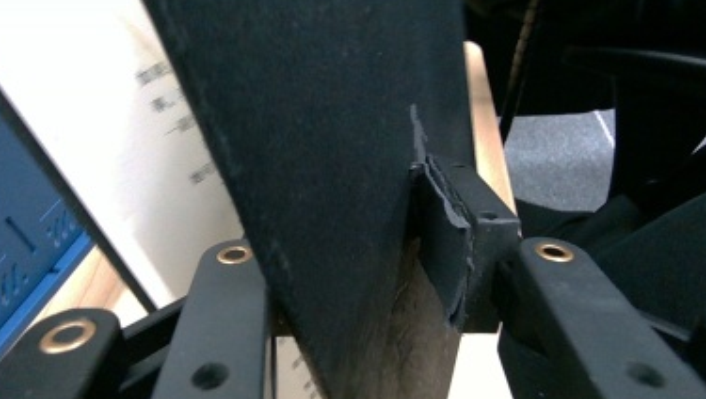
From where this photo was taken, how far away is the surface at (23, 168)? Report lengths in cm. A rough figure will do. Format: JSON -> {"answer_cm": 19}
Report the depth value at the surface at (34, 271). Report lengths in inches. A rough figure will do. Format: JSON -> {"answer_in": 8}
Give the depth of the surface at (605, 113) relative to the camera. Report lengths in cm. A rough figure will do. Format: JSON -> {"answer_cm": 154}
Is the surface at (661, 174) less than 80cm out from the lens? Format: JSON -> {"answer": true}
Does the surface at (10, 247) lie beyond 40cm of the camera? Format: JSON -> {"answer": false}
